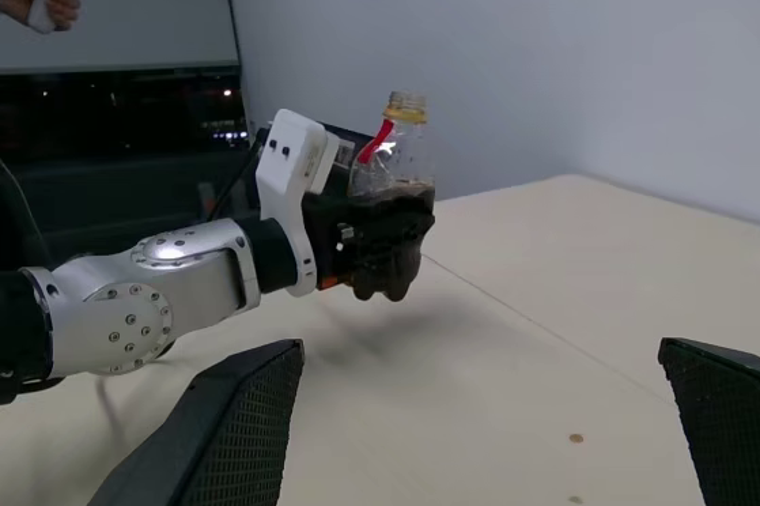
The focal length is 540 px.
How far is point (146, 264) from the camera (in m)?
0.292
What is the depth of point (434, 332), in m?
0.437
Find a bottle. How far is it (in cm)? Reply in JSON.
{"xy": [394, 167], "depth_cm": 36.2}
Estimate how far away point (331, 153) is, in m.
0.320
